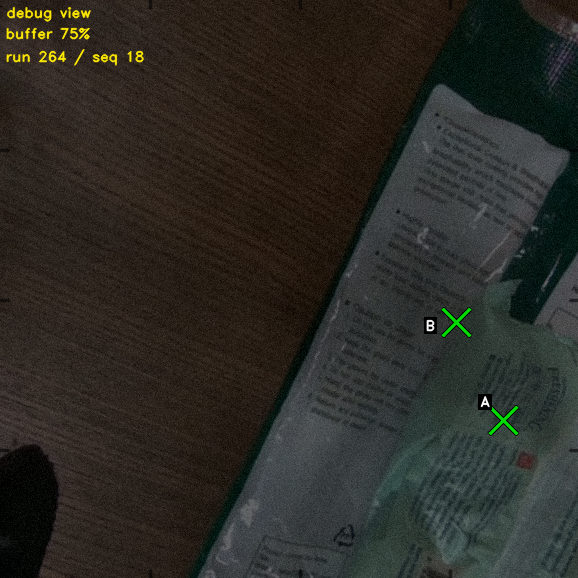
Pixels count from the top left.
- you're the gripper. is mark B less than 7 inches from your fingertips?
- yep
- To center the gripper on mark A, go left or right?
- right
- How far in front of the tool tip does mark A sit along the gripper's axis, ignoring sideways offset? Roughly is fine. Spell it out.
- two inches
